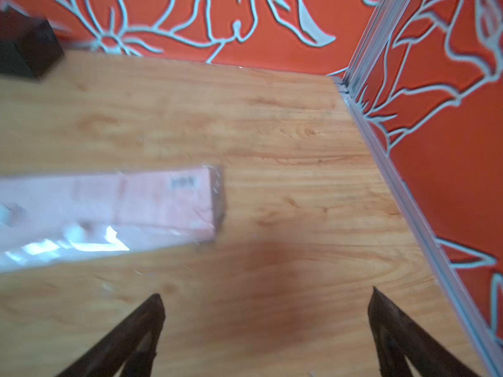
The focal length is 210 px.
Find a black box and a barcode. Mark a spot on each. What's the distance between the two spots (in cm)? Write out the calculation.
Black box: at (16, 47), depth: about 24.3 cm
Barcode: at (180, 182), depth: about 23.0 cm
Gap across the image: about 24.3 cm
Depth gap = 24.3 - 23.0 = 1.3 cm
Straight-line distance = sqrt(gap across the image^2 + depth gap^2) = sqrt(24.3^2 + 1.3^2) = 24.3 cm
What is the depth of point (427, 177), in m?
0.32
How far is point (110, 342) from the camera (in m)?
0.07
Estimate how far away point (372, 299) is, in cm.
9.7
